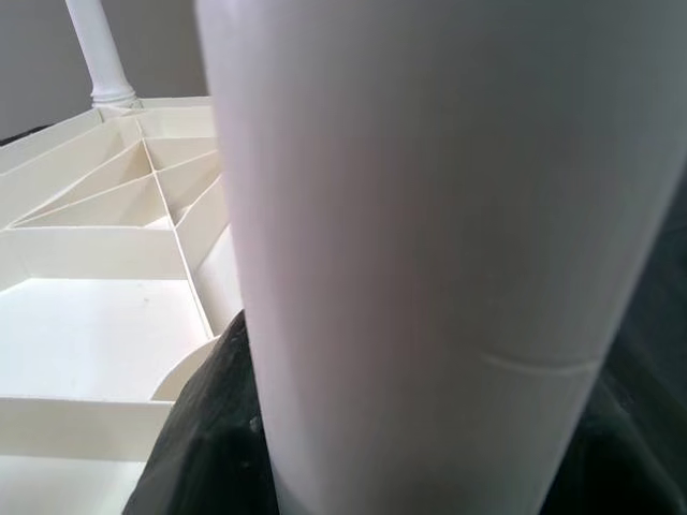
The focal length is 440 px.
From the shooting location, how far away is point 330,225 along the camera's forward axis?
0.049m

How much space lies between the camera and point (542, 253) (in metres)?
0.049

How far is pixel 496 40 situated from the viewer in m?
0.039

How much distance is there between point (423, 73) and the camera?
4.1 centimetres

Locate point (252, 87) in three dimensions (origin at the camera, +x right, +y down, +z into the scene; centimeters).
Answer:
(-1.0, -1.8, 4.9)

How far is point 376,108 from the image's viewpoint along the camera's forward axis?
0.141ft

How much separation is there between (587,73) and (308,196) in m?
0.030

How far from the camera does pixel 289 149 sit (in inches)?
1.89

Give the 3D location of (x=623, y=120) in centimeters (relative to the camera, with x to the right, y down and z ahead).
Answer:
(2.8, -1.3, 4.4)

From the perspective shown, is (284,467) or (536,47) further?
(284,467)

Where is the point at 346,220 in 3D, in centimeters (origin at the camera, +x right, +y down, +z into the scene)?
(0.0, -0.3, 4.8)

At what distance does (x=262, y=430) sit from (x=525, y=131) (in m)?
0.050

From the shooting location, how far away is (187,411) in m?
0.061

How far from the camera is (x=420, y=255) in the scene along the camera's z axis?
4.8cm

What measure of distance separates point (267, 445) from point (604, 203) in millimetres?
53

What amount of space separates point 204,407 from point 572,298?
0.167ft

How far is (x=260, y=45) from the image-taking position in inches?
1.80

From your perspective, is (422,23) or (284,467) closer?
(422,23)
